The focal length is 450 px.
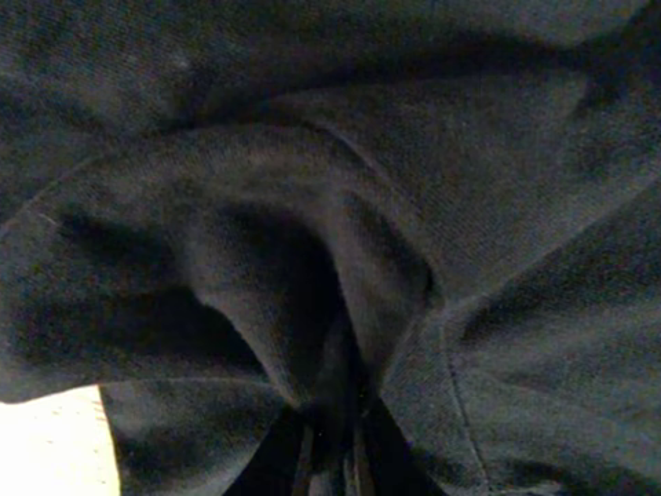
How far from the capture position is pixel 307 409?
8.7cm

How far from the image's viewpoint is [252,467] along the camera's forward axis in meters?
0.06

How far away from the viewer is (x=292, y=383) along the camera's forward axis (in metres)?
0.10

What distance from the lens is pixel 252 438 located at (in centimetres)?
11.4

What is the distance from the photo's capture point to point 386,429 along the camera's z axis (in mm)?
71

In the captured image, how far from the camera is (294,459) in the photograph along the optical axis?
0.210ft
